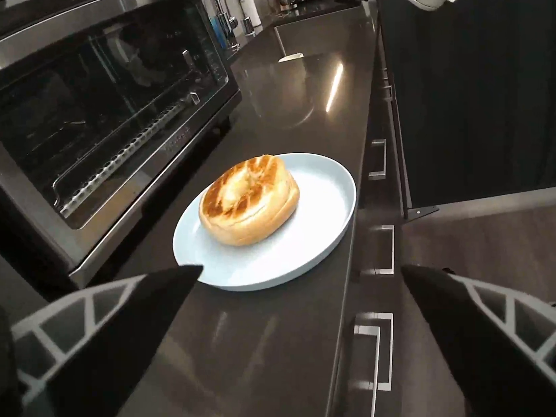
Towing the bagel and the handle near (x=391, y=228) away from the lens together, is the handle the trailing one?
1) yes
2) no
=> 2
If a cursor moved straight across the picture from right to left, would it pass the handle before the bagel?
1) yes
2) no
=> 1
The handle would fall on which page of a book spread, right or left, if the image is printed as-is?
1) right
2) left
=> 1
To get the bagel sharp after focusing on the handle, would the focus have to move farther out?
1) no
2) yes
=> 1
